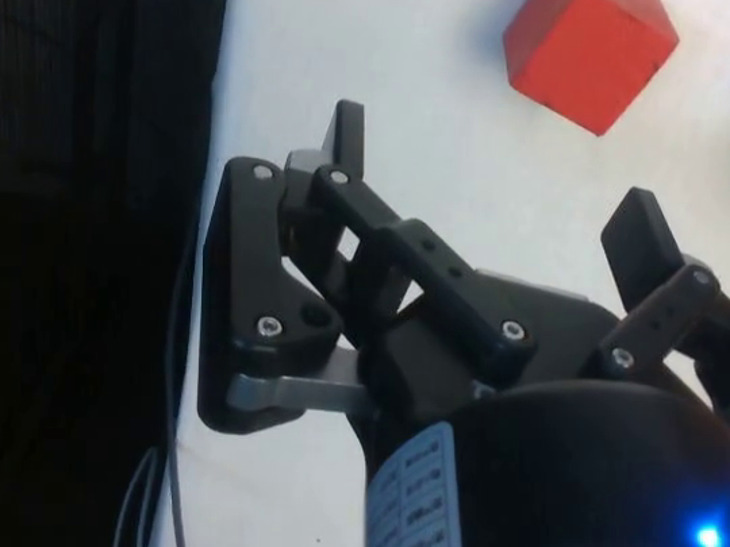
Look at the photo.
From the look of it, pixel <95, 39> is 1024 mm from the camera.
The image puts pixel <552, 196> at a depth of 430 mm.
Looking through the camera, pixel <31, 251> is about 1400 mm away.
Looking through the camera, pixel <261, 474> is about 605 mm away.
